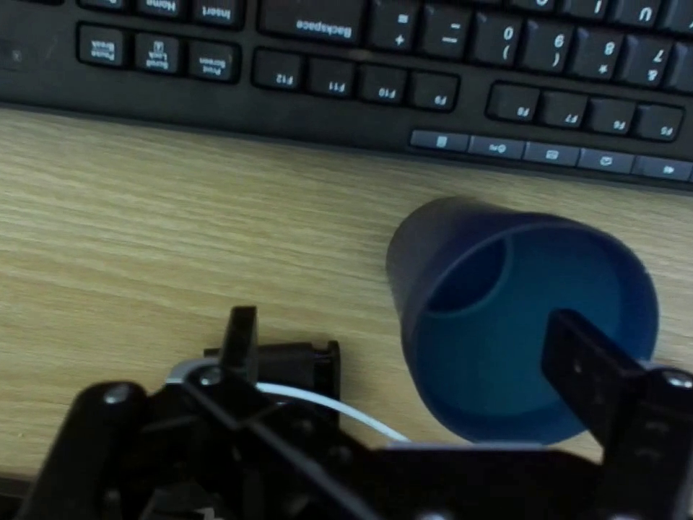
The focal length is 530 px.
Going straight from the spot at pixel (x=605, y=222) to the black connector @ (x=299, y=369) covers 6 inches.
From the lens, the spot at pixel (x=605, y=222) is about 10 inches away.
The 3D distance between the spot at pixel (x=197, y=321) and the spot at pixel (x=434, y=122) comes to 5 inches.
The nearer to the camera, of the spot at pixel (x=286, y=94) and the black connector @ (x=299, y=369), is the spot at pixel (x=286, y=94).
